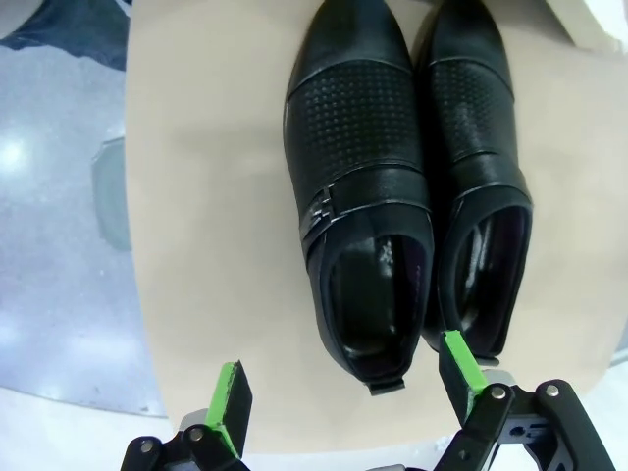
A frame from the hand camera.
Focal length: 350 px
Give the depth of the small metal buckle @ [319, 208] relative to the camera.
roughly 20.0 centimeters
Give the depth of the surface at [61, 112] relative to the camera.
roughly 91.0 centimeters
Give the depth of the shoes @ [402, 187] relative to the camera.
roughly 18.3 centimeters
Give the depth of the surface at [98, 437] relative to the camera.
roughly 131.4 centimeters
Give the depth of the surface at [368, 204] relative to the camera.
roughly 18.2 centimeters
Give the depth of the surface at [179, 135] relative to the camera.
roughly 23.8 centimeters
